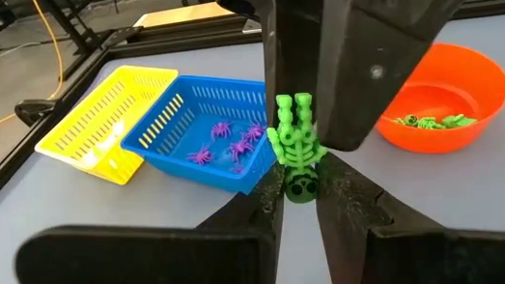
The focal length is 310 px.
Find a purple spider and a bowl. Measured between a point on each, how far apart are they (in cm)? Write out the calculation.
Purple spider: pixel (220, 130), depth ~ 36.5 cm
Bowl: pixel (456, 84), depth ~ 31.5 cm
Difference in the image plane ~ 25.0 cm
Depth difference = 36.5 - 31.5 = 5.0 cm
Total distance = sqrt(difference in the image plane**2 + depth difference**2) = sqrt(25.0**2 + 5.0**2) = 25.5 cm
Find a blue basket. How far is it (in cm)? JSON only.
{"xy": [201, 101], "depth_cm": 38.6}
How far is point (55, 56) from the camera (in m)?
2.960
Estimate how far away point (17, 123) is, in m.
2.271
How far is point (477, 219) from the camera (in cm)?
23.1
